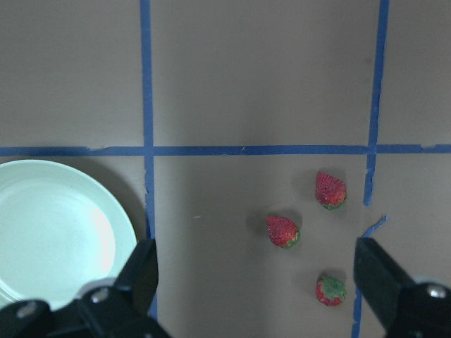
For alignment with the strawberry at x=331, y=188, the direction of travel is right.
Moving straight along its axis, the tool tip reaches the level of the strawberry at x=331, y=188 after 17.7 centimeters.
